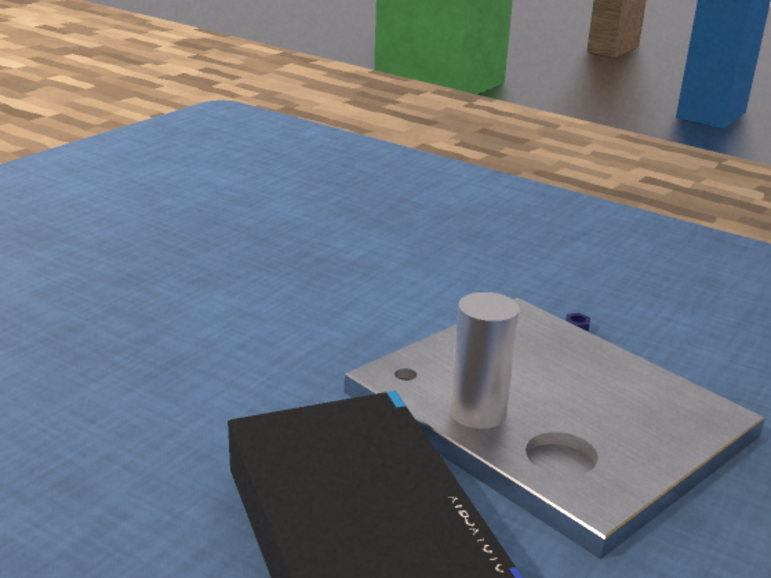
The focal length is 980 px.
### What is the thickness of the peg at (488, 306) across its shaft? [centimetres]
2

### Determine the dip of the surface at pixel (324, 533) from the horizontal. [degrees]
0

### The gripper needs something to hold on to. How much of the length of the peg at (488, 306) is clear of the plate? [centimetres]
4

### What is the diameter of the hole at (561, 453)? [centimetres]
2

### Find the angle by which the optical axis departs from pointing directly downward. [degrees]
63

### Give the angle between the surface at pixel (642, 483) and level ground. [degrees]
0

